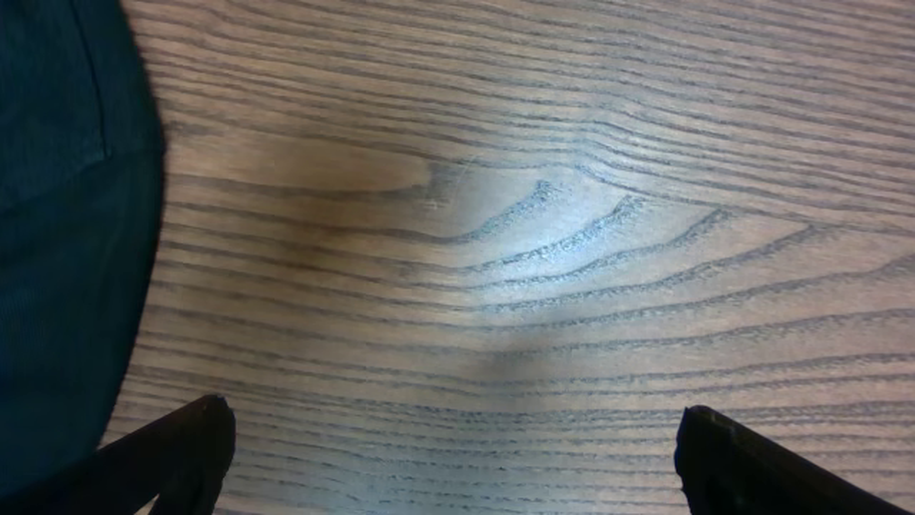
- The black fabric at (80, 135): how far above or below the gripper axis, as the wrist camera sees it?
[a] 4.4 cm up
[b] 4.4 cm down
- a
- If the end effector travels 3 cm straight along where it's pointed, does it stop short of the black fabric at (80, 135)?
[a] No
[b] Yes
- b
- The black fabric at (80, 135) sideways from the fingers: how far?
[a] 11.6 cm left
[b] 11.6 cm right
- a
